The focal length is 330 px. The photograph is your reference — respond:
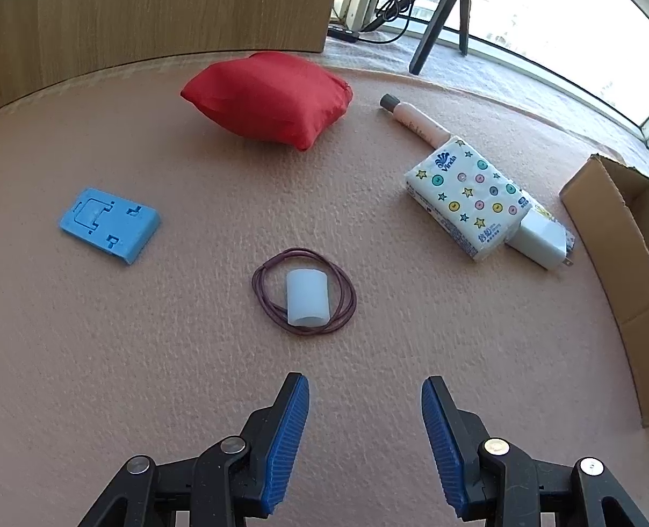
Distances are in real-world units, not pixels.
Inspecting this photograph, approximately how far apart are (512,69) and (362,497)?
0.67 metres

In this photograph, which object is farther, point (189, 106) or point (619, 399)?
point (189, 106)

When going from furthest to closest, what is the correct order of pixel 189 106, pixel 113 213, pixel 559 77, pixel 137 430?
1. pixel 559 77
2. pixel 189 106
3. pixel 113 213
4. pixel 137 430

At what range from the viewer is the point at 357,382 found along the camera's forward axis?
156 millimetres

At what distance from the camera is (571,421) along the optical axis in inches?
6.06

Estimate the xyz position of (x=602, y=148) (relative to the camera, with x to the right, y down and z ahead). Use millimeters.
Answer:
(458, -214, 387)

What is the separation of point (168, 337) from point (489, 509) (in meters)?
0.16

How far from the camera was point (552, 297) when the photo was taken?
203mm

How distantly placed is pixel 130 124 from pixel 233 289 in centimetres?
19.2

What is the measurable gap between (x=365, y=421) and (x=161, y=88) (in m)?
0.33

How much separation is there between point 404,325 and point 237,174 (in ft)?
0.48

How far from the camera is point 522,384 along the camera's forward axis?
6.48 inches

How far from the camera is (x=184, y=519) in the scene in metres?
0.11

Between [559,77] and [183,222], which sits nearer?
[183,222]

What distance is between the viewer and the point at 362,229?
0.673ft

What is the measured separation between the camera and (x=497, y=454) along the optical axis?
0.06 meters

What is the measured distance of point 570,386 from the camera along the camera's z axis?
16.7 centimetres

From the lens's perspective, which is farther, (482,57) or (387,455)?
(482,57)

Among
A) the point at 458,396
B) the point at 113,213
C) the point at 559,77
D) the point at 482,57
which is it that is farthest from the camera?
the point at 559,77

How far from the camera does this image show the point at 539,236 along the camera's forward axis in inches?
7.92

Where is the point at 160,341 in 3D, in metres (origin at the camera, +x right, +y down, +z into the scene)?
(-0.085, 0.038, 0.152)

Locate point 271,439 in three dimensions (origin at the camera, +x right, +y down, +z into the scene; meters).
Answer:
(-0.015, 0.046, 0.078)

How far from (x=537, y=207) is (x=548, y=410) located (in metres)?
0.17
